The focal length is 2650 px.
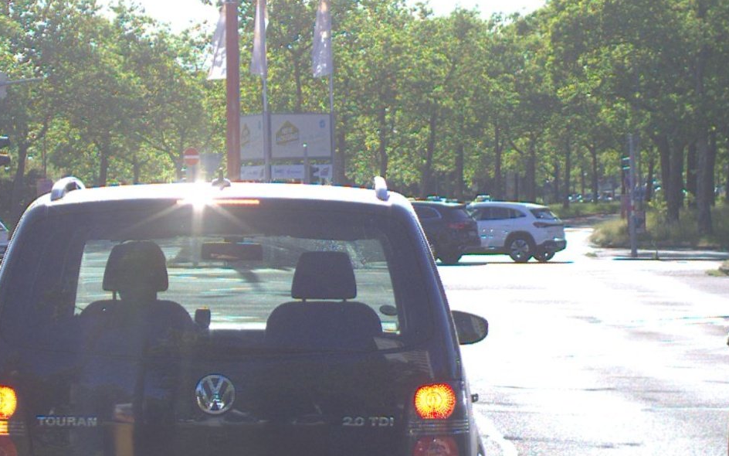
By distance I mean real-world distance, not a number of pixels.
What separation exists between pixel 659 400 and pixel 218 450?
14369 millimetres

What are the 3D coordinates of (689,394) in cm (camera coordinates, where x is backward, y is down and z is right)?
(-2336, 146, 285)

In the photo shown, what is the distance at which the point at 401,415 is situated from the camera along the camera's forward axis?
315 inches

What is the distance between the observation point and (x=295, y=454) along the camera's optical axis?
803cm

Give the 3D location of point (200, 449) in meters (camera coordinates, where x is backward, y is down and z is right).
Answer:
(-8.05, 0.67, -0.50)

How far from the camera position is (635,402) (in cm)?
2221

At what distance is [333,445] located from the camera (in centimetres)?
806

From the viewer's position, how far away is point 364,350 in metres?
7.93

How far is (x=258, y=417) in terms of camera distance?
314 inches

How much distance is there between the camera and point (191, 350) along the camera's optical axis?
31.7 feet

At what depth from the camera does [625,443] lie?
18.1 meters

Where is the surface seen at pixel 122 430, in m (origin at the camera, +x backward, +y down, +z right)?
(-7.96, 0.61, -0.73)

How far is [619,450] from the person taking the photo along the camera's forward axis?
1740 centimetres

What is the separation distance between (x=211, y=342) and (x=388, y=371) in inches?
75.5

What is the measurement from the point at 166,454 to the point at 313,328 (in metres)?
1.55
